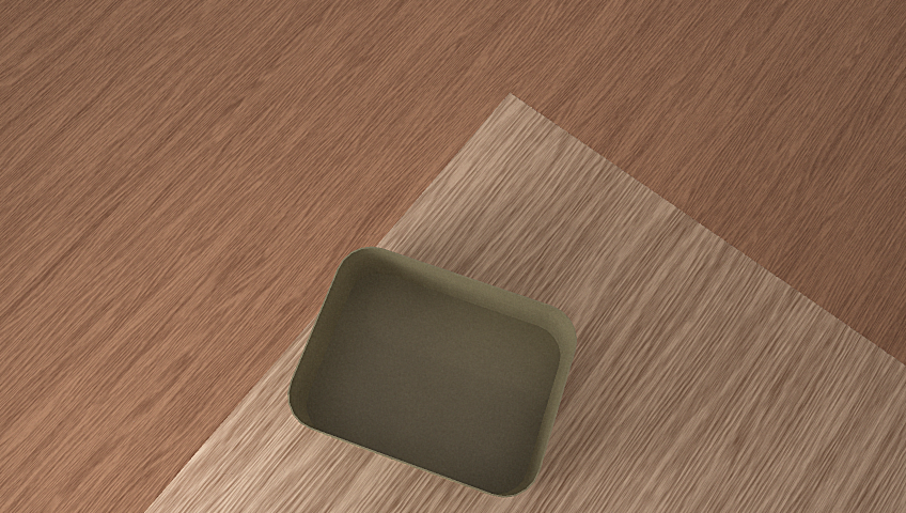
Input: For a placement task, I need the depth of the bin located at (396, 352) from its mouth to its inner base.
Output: 10.1 centimeters.
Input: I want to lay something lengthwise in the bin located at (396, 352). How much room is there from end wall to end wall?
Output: 27.3 centimeters.
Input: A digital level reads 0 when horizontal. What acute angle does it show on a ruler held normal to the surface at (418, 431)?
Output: 90 degrees.
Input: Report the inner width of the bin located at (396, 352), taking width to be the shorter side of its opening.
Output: 20.6 centimeters.
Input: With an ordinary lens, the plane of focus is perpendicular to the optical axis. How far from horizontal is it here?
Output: 18 degrees.
